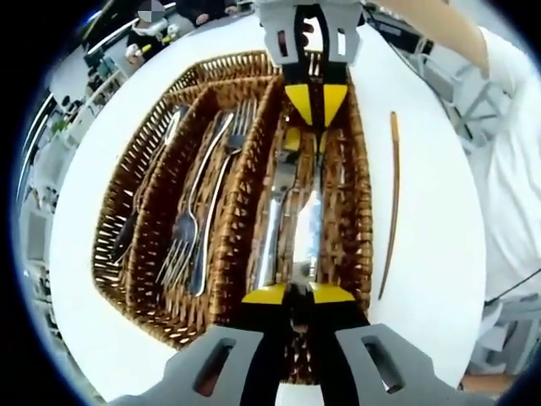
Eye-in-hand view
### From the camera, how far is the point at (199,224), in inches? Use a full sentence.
The point at (199,224) is at a depth of 5.7 inches.

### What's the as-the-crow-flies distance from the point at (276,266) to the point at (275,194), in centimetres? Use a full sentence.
The distance of the point at (276,266) from the point at (275,194) is about 5.8 centimetres.

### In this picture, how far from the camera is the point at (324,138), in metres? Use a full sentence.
The depth of the point at (324,138) is 0.165 metres.

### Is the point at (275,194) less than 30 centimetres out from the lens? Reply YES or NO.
YES

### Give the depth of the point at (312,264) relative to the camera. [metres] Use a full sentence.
Relative to the camera, the point at (312,264) sits at a depth of 0.130 metres.

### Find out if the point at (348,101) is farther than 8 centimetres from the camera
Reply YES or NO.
YES

